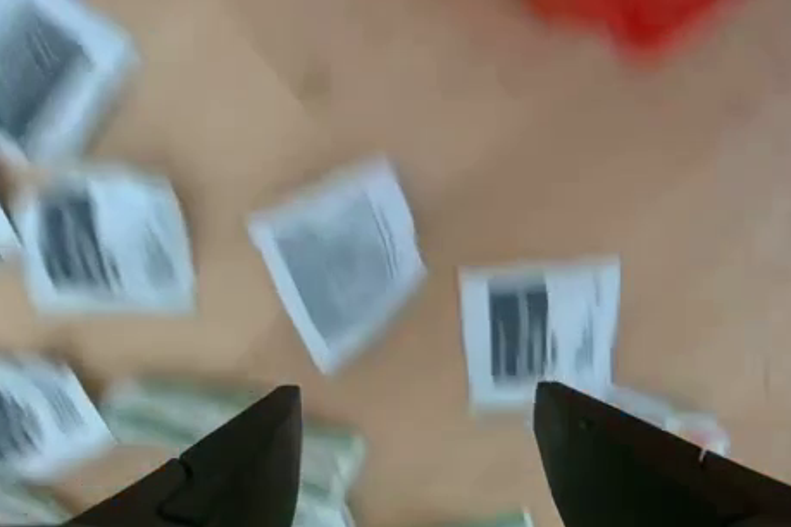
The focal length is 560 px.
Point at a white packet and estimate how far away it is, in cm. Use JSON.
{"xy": [333, 240], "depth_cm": 18.0}
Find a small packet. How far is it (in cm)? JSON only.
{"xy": [7, 410], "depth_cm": 19.1}
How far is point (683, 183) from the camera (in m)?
0.18
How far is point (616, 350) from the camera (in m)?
0.20
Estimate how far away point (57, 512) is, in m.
0.20
